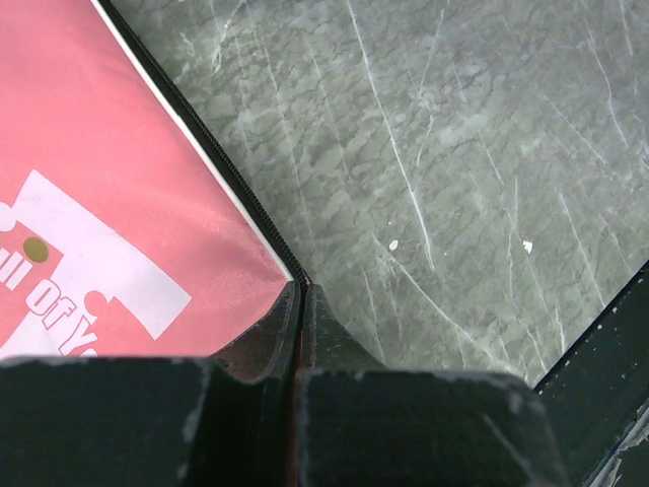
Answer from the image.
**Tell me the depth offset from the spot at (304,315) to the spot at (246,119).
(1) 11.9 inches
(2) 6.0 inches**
2

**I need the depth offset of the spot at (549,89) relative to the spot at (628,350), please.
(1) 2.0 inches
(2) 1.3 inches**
1

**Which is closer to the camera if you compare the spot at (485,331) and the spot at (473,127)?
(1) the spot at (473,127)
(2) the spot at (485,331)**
2

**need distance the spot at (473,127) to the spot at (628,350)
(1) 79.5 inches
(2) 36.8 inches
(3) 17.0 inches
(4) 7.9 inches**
4

